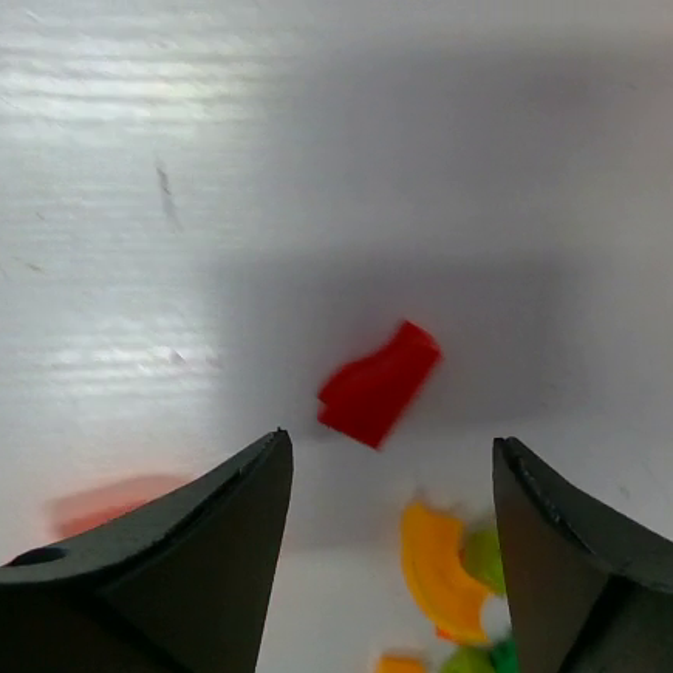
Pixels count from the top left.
| required lateral move for the green brick located at (469, 672) | right |
